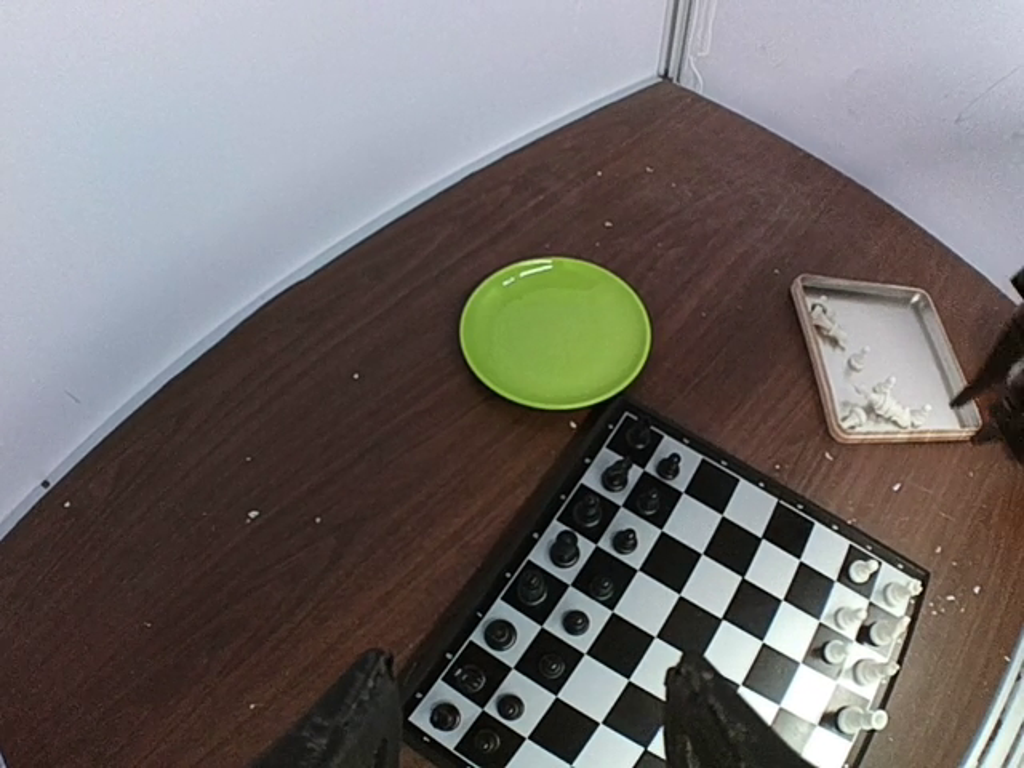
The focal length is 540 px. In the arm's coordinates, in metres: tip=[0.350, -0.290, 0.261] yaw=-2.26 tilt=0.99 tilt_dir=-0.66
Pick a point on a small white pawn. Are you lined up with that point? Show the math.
Small white pawn: at (855, 719)
Spot straight below the gripper: (542, 698)
Error right in the picture ≈ 0.199 m
Error up in the picture ≈ -0.036 m
Picture right, in the arm's axes = (cos(yaw), sin(yaw)) = (cos(-2.26), sin(-2.26)) = (-0.636, -0.772)
Picture up, in the arm's axes = (-sin(yaw), cos(yaw)) = (0.772, -0.636)
Move = error right × picture right + error up × picture up = 0.199 × (-0.636, -0.772) + (-0.036) × (0.772, -0.636) = (-0.154, -0.131) m
Target = tip + move = (0.350, -0.290) + (-0.154, -0.131) = (0.196, -0.421) m
Length of the move = √((-0.154)² + (-0.131)²) = 0.202 m
Lined up (within 0.02 m)? 0.202 ≥ 0.02, so no
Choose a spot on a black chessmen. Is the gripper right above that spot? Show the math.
Black chessmen: at (567, 544)
Spot straight below the gripper: (542, 698)
Error right in the picture ≈ 0.015 m
Error up in the picture ≈ 0.093 m
Picture right, in the arm's axes = (cos(yaw), sin(yaw)) = (cos(-2.26), sin(-2.26)) = (-0.636, -0.772)
Picture up, in the arm's axes = (-sin(yaw), cos(yaw)) = (0.772, -0.636)
Move = error right × picture right + error up × picture up = 0.015 × (-0.636, -0.772) + 0.093 × (0.772, -0.636) = (0.062, -0.071) m
Target = tip + move = (0.350, -0.290) + (0.062, -0.071) = (0.412, -0.361) m
Length of the move = √(0.062² + (-0.071)²) = 0.094 m
Lined up (within 0.02 m)? 0.094 ≥ 0.02, so no
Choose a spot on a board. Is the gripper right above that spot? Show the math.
Board: at (733, 575)
Spot straight below the gripper: (542, 698)
Error right in the picture ≈ 0.124 m
Error up in the picture ≈ 0.073 m
Picture right, in the arm's axes = (cos(yaw), sin(yaw)) = (cos(-2.26), sin(-2.26)) = (-0.636, -0.772)
Picture up, in the arm's axes = (-sin(yaw), cos(yaw)) = (0.772, -0.636)
Move = error right × picture right + error up × picture up = 0.124 × (-0.636, -0.772) + 0.073 × (0.772, -0.636) = (-0.023, -0.142) m
Target = tip + move = (0.350, -0.290) + (-0.023, -0.142) = (0.327, -0.432) m
Length of the move = √((-0.023)² + (-0.142)²) = 0.144 m
Lined up (within 0.02 m)? 0.144 ≥ 0.02, so no
